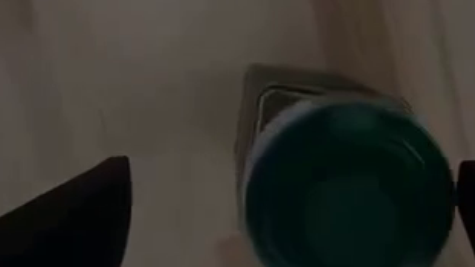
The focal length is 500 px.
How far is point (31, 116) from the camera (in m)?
0.202
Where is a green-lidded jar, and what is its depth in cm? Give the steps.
Location: (342, 168)
Edge pixels: (239, 177), (452, 205)
Size in pixels = √((452 - 239)² + (205 - 177)²) = 215 px
Actual size ≈ 4.5 cm
Depth = focal length · actual size / size in pixels = 500 · 4.5 / 215 = 10.5 cm
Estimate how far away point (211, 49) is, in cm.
20.4
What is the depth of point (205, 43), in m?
0.203
